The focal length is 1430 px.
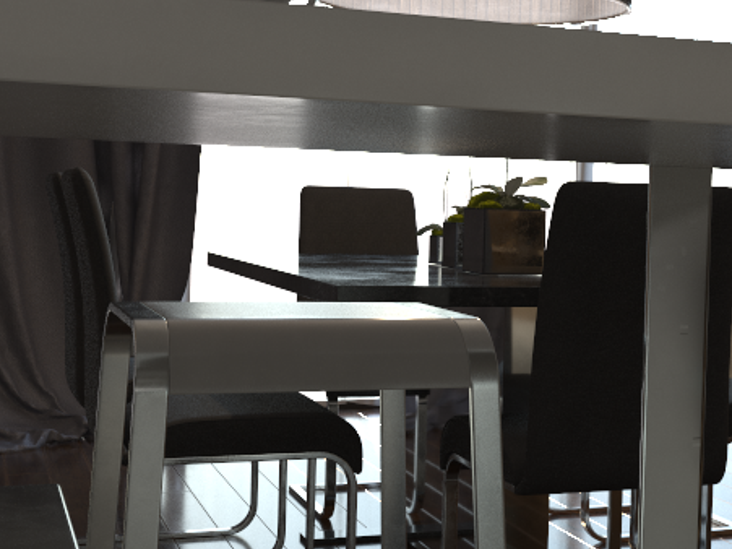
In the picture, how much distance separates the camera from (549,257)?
8.17ft

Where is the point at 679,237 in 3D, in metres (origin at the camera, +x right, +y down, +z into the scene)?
(0.30, -0.04, 1.36)

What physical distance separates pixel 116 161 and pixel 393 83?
527cm

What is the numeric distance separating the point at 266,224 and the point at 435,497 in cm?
277

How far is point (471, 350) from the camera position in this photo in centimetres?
142

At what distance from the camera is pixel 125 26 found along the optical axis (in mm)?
619

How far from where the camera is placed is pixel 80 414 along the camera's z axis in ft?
18.9

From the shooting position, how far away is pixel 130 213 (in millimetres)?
5886

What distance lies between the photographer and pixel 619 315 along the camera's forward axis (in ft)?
8.30

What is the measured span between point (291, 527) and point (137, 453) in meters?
2.84

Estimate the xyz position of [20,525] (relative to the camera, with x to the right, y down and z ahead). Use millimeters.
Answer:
(-116, 86, 519)

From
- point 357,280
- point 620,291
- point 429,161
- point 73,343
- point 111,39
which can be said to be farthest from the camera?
point 429,161

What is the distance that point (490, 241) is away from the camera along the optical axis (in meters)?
3.21

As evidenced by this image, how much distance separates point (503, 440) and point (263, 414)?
0.52 m

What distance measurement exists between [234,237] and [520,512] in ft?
10.4

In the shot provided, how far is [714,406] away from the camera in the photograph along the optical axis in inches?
103

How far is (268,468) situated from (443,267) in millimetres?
1659

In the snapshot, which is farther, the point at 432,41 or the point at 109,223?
the point at 109,223

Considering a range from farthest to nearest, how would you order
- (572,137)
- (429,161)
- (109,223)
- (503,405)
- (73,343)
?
(429,161)
(109,223)
(73,343)
(503,405)
(572,137)

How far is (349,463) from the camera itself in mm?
2959

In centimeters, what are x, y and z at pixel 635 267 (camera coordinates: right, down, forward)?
(48, -1, 252)

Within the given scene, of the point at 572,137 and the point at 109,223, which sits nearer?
the point at 572,137
